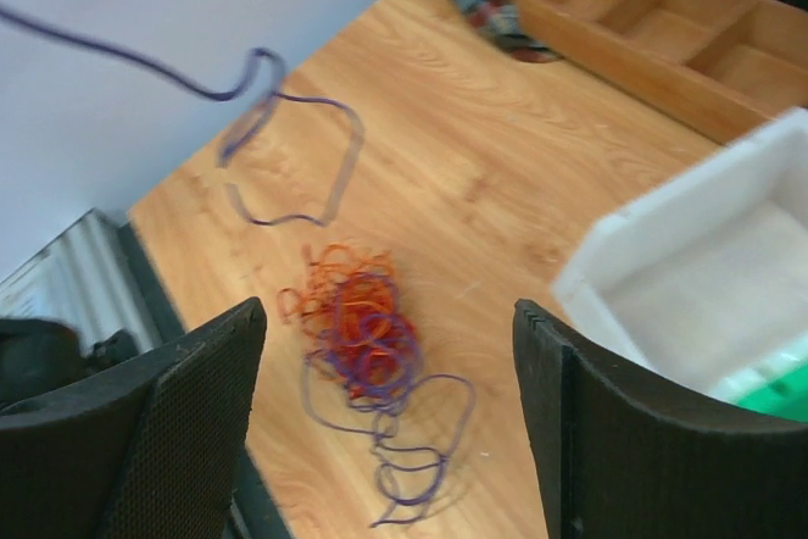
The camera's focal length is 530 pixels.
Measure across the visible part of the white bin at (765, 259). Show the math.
Physical size ~ 12.2 cm
Edges: (698, 166), (807, 360)
Size in the image = sqrt((807 - 698)**2 + (360 - 166)**2) = 223 px
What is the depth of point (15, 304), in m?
0.598
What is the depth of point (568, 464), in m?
0.099
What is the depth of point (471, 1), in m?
0.539
